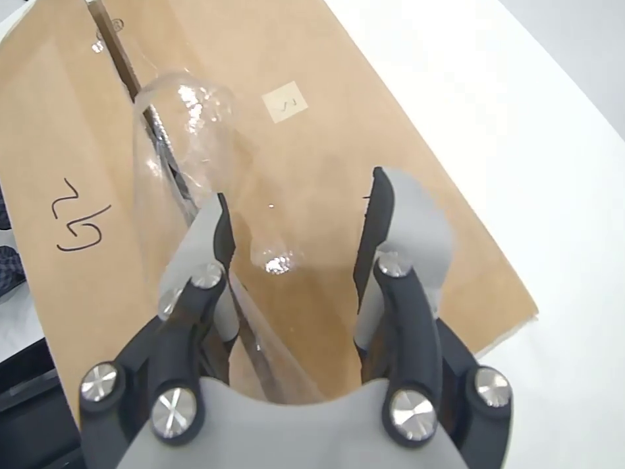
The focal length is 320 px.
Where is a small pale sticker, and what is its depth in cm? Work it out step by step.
Location: (286, 101)
Opposite edges: (268, 110), (302, 93)
Size in pixels = √((302 − 268)² + (110 − 93)²) = 38 px
True size ≈ 2.1 cm
Distance from the camera = focal length × true size ÷ size in pixels = 320 × 2.1 ÷ 38 = 17.7 cm
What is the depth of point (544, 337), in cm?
26.9
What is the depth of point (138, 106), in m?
0.165
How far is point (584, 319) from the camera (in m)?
0.266
